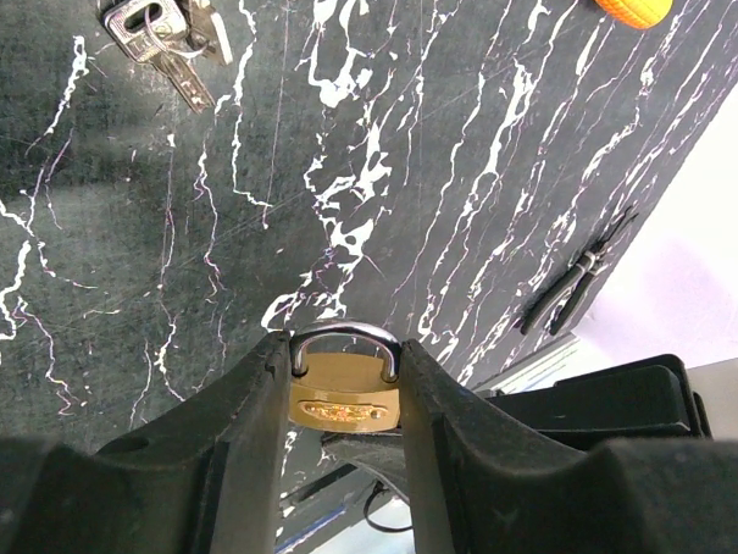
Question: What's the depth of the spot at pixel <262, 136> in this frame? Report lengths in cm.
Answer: ~18.8 centimetres

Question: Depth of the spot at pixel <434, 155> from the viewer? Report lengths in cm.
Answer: ~26.5 centimetres

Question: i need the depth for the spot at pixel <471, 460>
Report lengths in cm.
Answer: ~6.6 centimetres

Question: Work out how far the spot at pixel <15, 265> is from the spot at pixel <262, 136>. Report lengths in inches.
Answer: ~3.5 inches

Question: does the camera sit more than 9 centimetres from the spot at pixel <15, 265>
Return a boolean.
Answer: True

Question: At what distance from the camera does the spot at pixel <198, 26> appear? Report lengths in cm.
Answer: ~14.1 centimetres

